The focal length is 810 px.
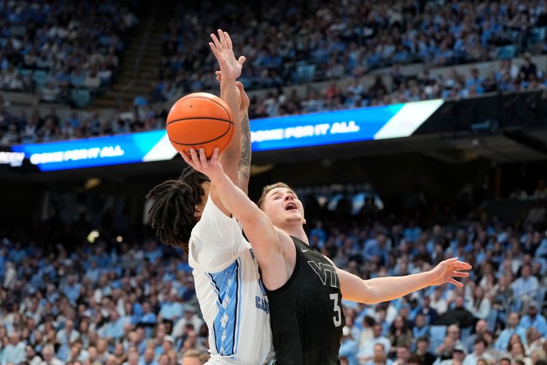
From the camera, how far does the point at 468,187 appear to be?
20.7 metres

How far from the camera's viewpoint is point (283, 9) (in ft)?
88.9

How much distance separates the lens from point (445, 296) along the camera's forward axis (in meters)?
13.3

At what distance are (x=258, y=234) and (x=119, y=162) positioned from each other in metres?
16.9

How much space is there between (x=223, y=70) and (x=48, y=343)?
13032 millimetres

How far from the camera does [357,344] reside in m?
12.7

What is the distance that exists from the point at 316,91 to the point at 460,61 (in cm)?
388

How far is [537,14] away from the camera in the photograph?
19.2 meters

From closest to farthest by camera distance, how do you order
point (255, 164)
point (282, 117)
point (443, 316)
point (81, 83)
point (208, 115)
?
point (208, 115) → point (443, 316) → point (282, 117) → point (255, 164) → point (81, 83)

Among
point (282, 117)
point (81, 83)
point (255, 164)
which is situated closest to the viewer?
point (282, 117)

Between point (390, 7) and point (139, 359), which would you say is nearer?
point (139, 359)

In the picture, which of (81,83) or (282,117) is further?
(81,83)

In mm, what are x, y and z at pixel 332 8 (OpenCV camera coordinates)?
(1855, -5446, 25281)

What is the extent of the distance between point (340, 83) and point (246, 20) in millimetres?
7881

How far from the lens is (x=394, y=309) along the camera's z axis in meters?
13.4

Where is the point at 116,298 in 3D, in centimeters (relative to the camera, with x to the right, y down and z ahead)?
(-346, 256, 1778)

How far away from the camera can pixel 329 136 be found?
17234 millimetres

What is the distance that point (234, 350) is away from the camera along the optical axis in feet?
12.7

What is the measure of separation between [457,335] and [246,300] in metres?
8.32

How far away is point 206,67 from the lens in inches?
989

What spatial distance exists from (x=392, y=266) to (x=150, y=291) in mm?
5349

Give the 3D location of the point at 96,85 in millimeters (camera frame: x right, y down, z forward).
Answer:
(-5673, -3094, 25875)
